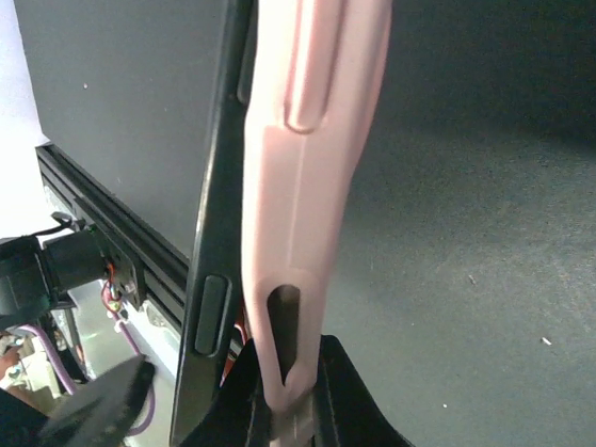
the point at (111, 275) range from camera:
48.3 cm
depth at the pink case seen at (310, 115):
4.3 cm
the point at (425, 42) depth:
14.4 cm
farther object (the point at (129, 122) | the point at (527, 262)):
the point at (129, 122)
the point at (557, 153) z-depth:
12.5 cm
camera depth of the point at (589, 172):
12.1 cm
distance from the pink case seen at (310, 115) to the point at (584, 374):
14.5 cm
